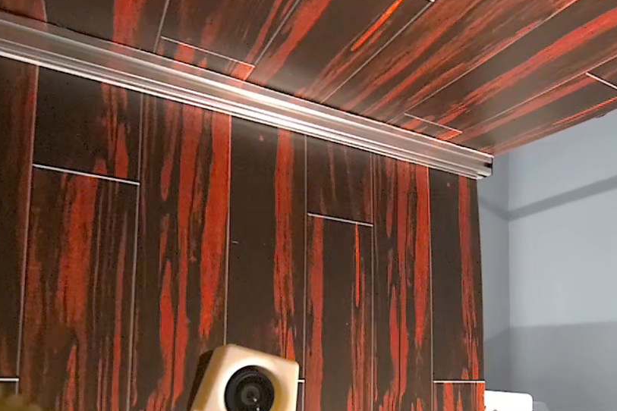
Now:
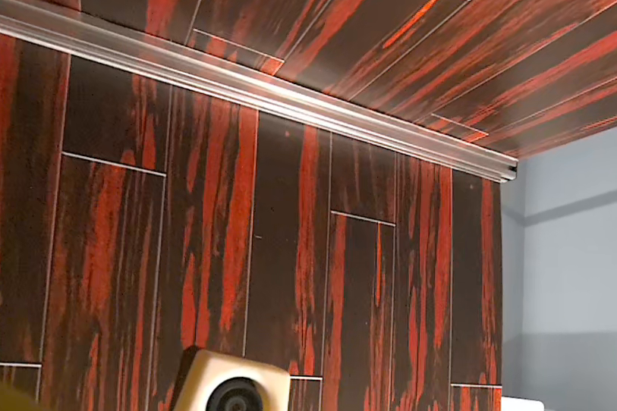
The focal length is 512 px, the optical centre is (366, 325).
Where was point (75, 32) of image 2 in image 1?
[41, 44]
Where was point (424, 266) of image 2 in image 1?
[403, 265]
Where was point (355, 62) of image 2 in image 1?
[325, 65]
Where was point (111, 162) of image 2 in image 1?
[83, 173]
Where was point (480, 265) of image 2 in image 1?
[459, 262]
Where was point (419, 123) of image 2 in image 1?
[393, 123]
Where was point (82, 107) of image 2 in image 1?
[51, 118]
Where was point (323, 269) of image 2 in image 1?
[302, 272]
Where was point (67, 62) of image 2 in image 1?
[34, 74]
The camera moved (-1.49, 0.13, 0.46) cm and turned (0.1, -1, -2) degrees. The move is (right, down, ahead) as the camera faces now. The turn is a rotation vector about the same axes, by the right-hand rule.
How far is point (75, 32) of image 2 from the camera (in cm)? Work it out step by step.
In image 1: (41, 44)
Lens distortion: small, but non-square pixels can throw off triangulation
Depth ≈ 57.6 cm
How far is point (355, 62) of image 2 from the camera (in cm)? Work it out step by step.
In image 1: (325, 65)
Lens distortion: small, but non-square pixels can throw off triangulation
Depth ≈ 62.4 cm
